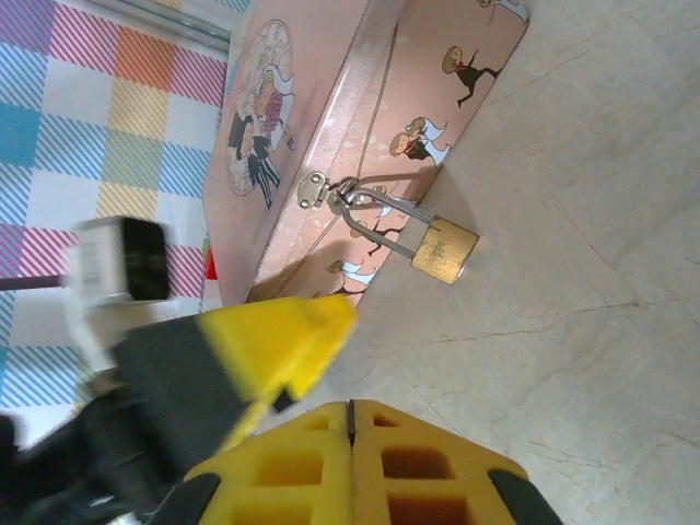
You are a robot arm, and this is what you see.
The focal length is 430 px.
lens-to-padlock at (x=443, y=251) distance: 8.7 in.
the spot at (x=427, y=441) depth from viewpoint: 2.8 in.
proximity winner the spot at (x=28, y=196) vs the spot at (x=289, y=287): The spot at (x=289, y=287).
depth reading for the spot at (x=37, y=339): 24.8 in.
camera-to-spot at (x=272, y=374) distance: 5.7 in.
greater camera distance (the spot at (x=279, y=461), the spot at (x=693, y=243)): The spot at (x=693, y=243).
